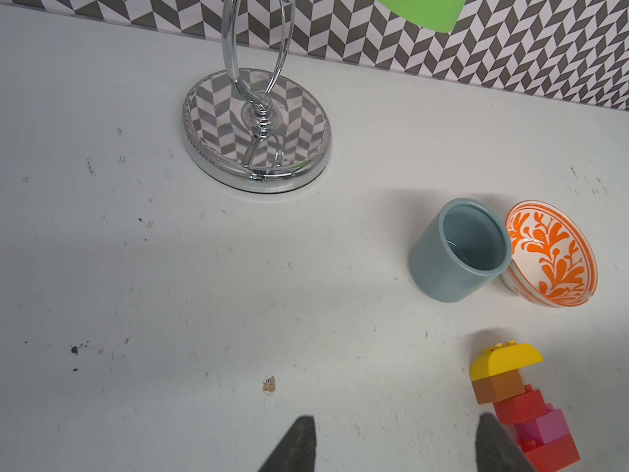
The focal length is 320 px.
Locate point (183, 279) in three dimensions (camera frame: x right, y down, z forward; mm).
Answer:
(-102, 34, 290)

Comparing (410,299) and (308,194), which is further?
(308,194)

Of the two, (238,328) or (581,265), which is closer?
(238,328)

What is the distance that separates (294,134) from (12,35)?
275 mm

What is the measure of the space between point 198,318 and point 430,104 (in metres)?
0.396

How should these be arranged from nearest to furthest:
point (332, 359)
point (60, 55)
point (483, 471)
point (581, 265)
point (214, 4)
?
point (483, 471) < point (332, 359) < point (581, 265) < point (60, 55) < point (214, 4)

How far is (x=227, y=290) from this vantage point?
0.951ft

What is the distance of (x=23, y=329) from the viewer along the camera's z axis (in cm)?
26.2

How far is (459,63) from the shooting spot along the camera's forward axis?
480 mm

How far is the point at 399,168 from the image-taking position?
384mm

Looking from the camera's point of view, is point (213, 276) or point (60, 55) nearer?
point (213, 276)

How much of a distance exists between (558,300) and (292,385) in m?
0.268

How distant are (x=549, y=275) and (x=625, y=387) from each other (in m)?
0.141

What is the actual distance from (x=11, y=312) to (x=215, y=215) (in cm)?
14.2

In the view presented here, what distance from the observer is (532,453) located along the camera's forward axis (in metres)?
0.232

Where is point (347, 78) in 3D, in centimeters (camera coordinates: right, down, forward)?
(4.9, -19.9, 43.9)

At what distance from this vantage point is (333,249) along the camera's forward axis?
322 millimetres

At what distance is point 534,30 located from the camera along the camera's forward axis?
17.45 inches

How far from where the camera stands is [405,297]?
0.309 meters

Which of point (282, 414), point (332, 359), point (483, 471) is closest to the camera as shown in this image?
point (483, 471)

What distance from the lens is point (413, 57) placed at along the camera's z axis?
0.466m

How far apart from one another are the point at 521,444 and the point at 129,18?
0.570m

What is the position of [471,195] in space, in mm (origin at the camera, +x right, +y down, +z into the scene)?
(204, -49, 385)
